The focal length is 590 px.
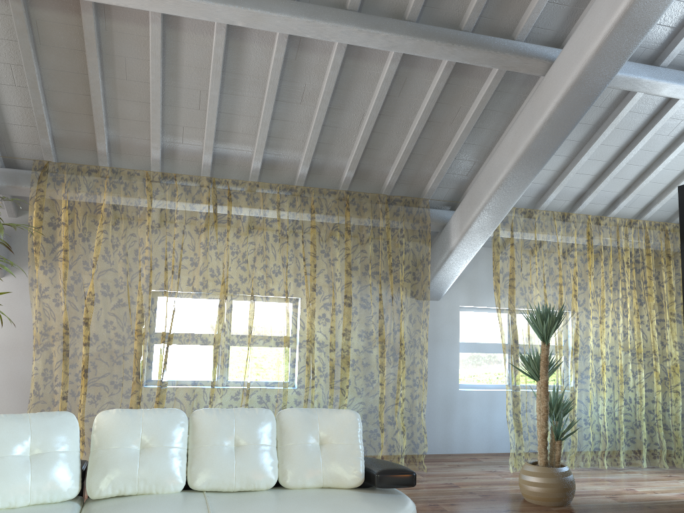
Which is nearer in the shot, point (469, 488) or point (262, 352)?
point (469, 488)

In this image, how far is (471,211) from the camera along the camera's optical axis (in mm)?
5359

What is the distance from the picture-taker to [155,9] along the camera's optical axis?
3686 millimetres

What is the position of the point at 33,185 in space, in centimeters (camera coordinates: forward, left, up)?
(1077, 562, 129)

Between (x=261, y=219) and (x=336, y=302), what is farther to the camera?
(x=261, y=219)

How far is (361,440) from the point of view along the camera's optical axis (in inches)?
132

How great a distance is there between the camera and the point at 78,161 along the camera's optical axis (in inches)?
201

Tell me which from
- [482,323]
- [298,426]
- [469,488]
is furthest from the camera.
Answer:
[482,323]

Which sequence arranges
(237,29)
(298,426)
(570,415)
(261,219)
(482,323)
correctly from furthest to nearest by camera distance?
(570,415), (261,219), (482,323), (237,29), (298,426)

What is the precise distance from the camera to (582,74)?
402 centimetres

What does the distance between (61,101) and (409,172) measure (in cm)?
301

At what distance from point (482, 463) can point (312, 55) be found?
423 centimetres

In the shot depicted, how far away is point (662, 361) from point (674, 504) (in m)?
9.14

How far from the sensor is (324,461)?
325 cm

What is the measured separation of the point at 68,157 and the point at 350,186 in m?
2.50

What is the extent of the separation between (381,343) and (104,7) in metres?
12.1

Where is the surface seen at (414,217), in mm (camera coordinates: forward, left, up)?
(11476, -1404, 757)

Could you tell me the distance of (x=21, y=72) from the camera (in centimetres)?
430

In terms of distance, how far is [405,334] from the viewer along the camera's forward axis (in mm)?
10913

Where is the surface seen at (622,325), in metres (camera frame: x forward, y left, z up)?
(12.36, -5.86, -1.44)

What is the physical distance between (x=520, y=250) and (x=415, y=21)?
863 centimetres

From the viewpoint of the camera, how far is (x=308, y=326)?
1475 centimetres

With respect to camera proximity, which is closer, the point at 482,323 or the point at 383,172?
the point at 383,172
